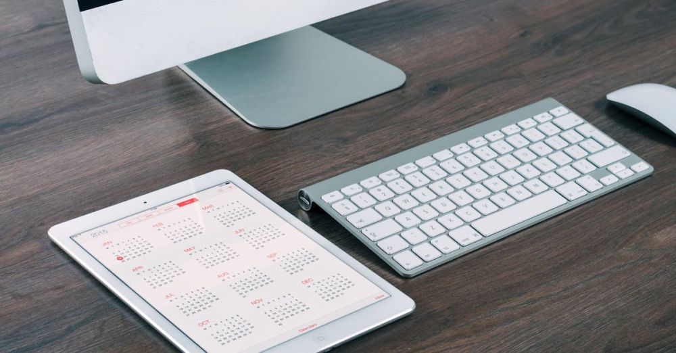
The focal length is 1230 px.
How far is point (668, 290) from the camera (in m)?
0.94
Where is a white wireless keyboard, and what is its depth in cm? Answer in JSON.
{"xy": [476, 184], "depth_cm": 104.1}
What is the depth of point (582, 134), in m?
1.11
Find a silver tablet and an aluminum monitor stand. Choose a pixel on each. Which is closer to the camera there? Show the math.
Silver tablet: pixel (230, 270), depth ≈ 95.0 cm
Aluminum monitor stand: pixel (293, 77), depth ≈ 121.6 cm
Depths: 95.0 < 121.6
Closer to the camera: silver tablet
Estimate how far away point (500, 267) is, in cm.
96.8
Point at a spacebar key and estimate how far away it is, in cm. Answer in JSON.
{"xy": [518, 213], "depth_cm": 101.4}
